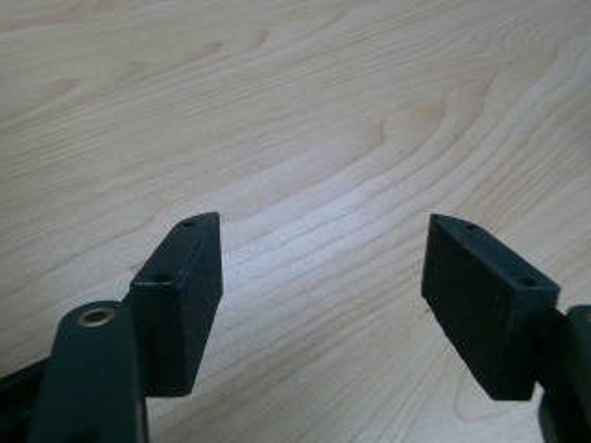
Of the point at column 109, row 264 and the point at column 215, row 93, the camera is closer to the point at column 109, row 264.
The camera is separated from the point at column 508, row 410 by 15.2 centimetres.
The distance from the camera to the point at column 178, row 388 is 7.4 centimetres.
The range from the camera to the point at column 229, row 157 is 19.1 centimetres.
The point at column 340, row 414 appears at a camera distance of 14.0 centimetres.
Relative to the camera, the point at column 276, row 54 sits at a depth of 24.0 centimetres.
